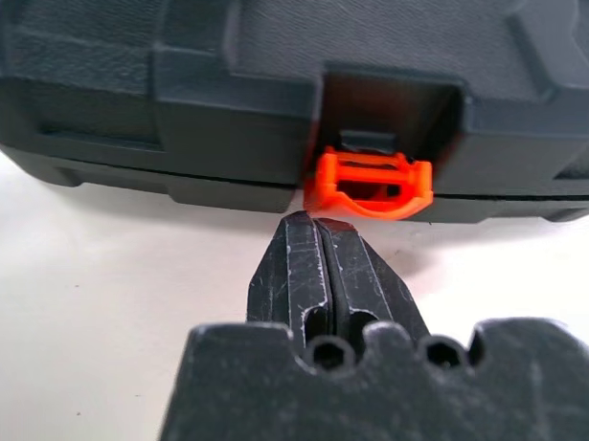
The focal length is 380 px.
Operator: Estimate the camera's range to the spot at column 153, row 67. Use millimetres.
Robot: ~78 millimetres
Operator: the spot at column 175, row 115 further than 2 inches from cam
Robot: Yes
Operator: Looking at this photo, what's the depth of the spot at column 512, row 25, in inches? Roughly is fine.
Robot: ~4 inches
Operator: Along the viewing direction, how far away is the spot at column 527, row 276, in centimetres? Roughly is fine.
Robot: ~14 centimetres
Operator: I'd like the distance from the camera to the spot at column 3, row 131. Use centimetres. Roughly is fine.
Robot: ~9 centimetres
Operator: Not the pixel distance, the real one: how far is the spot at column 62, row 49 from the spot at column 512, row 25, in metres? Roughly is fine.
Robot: ~0.10 metres
